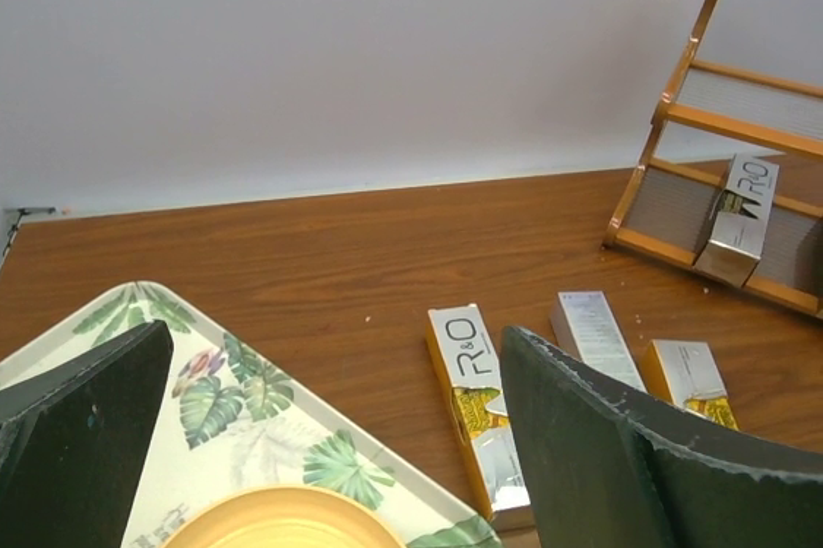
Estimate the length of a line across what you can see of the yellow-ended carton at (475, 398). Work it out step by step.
True size ≈ 18.6 cm
Endpoints: (451, 309), (510, 528)
Size in the image = √((510 − 451)² + (528 − 309)²) = 227 px
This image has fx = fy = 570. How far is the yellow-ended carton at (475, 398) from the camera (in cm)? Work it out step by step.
Distance = focal length × true size / size in the image = 570 × 18.6 / 227 = 46.7 cm
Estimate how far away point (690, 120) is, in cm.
54.9
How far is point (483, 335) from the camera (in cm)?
50.3
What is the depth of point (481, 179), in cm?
75.1
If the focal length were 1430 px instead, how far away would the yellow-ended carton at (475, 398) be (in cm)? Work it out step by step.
Distance = focal length × true size / size in the image = 1430 × 18.6 / 227 = 117.2 cm
